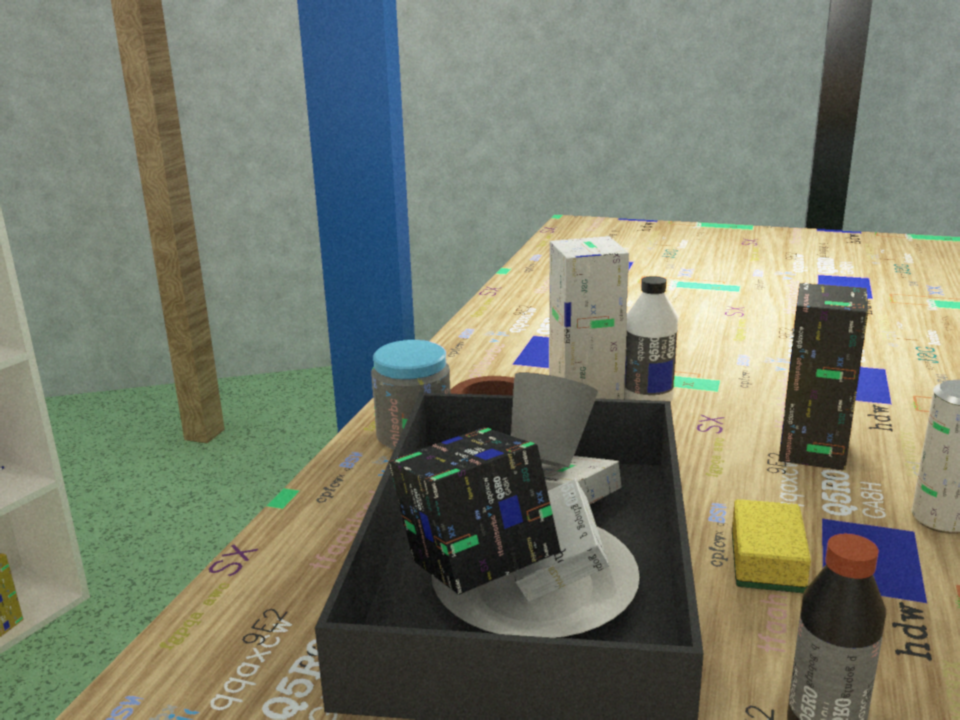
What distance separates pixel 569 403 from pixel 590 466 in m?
0.072

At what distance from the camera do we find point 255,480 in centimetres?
275.0

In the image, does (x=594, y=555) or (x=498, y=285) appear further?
(x=498, y=285)

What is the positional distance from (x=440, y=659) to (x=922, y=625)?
0.390m

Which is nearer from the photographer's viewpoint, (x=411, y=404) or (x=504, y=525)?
(x=504, y=525)

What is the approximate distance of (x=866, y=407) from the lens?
1093 mm

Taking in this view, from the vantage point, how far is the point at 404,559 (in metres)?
0.831

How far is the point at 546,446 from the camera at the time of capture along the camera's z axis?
2.802 feet

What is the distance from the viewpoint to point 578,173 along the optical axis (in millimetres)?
3458

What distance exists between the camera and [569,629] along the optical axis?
2.340 ft

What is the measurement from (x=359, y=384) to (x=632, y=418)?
1.309 metres

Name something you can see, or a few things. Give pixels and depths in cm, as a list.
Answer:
- sponge (770,546): 78.1 cm
- cup (551,414): 85.4 cm

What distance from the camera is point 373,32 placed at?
6.089 ft

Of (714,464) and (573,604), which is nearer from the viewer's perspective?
(573,604)

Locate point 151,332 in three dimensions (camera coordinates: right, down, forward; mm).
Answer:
(-1170, -98, 3324)

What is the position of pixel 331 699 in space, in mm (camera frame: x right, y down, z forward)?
(-105, 240, 661)

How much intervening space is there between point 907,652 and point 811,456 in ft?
0.935

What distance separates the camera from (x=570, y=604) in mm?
761
